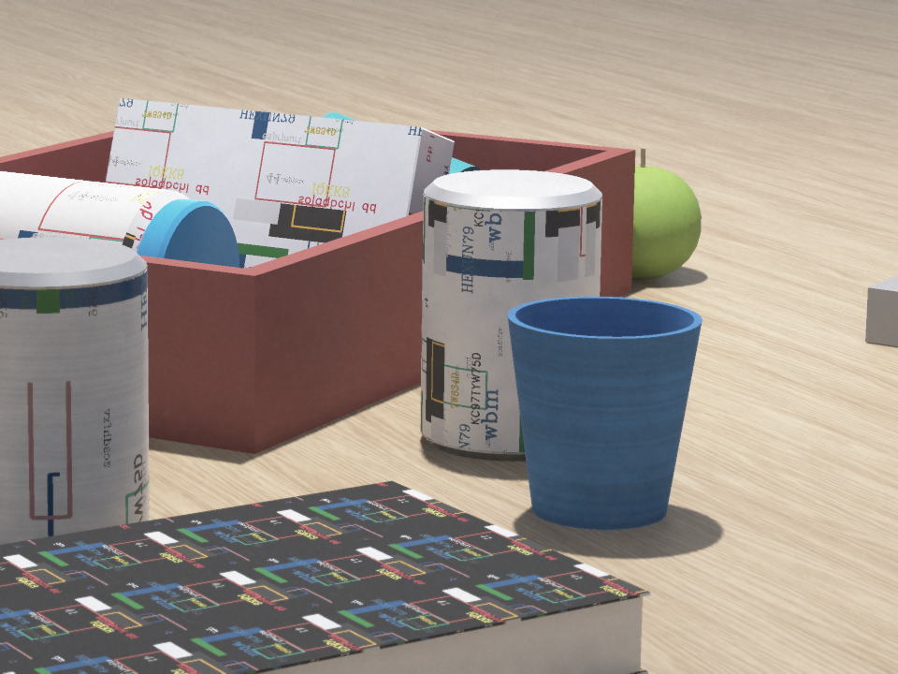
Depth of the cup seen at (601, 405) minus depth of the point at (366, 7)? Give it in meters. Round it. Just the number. -1.7
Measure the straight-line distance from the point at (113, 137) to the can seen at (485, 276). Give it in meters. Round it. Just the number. 0.3
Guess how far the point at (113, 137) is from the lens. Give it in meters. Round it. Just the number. 1.5
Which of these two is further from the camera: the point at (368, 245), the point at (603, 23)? point at (603, 23)
